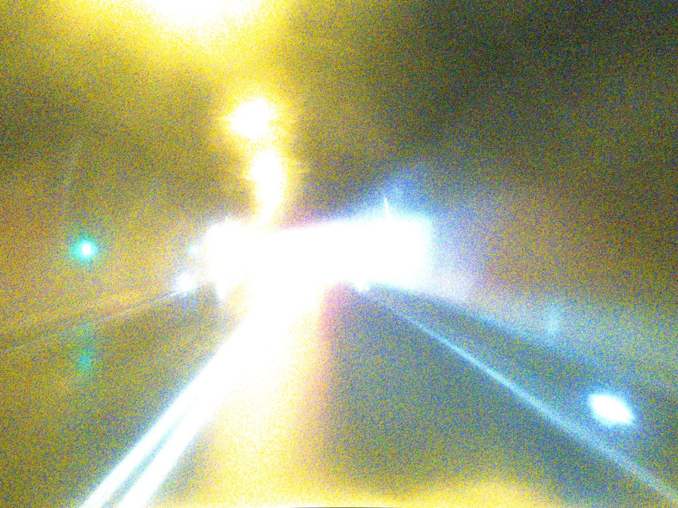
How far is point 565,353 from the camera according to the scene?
988 centimetres

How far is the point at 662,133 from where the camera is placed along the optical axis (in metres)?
7.83

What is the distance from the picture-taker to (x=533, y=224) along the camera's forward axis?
12835mm

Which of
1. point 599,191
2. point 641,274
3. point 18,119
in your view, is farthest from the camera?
point 18,119

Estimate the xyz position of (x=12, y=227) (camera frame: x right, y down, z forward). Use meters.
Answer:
(-6.80, -0.52, 14.29)

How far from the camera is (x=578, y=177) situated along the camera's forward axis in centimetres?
1031

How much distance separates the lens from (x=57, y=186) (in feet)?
55.4

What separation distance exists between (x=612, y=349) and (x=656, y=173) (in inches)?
86.2

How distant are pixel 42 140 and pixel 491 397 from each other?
12.1 meters

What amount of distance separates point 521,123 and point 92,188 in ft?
42.0

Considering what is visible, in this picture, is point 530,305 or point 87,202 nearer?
point 530,305

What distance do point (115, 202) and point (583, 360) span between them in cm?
1748

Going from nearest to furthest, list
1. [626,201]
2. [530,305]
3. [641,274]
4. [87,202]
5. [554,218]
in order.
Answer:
[641,274]
[626,201]
[554,218]
[530,305]
[87,202]

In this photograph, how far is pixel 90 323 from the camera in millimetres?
14524

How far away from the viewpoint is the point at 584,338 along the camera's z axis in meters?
9.82

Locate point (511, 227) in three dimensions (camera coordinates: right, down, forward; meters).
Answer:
(3.49, -0.51, 13.85)

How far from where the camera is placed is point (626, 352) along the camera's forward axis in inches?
327

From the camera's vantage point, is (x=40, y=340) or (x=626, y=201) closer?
(x=626, y=201)

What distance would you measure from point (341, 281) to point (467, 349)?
2025 centimetres

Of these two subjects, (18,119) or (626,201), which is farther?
(18,119)

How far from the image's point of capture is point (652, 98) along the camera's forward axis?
7812mm

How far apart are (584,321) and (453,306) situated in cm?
831

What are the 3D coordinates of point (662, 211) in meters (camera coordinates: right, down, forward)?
(3.70, -0.47, 7.79)
